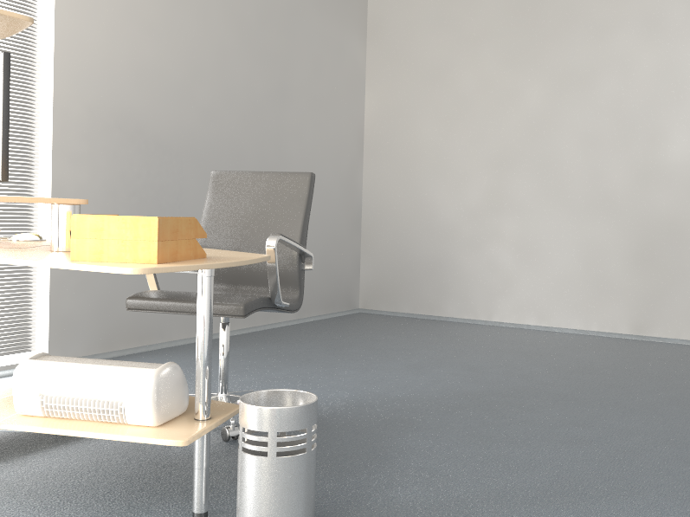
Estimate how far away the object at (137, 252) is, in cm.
205.1
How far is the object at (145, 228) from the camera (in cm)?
205.0
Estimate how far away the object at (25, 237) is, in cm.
291.4
